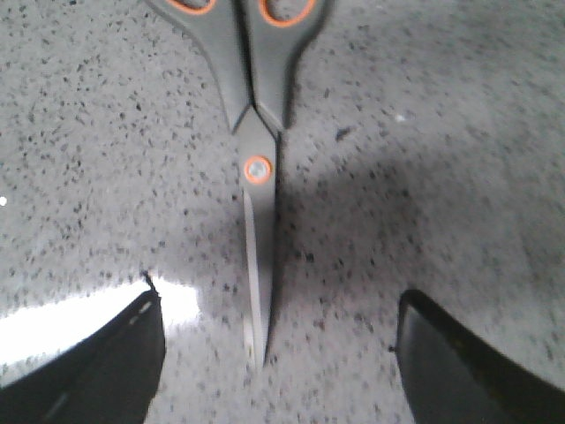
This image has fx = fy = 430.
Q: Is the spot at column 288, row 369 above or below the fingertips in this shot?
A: Below.
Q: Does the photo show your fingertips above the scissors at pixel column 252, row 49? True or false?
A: False.
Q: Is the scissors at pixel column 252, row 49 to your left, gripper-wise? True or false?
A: True.
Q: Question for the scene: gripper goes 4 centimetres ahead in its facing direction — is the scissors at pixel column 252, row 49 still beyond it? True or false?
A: True.
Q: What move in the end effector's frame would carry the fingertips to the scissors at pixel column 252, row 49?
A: Left 1.3 centimetres, up 6.8 centimetres, forward 8.6 centimetres.
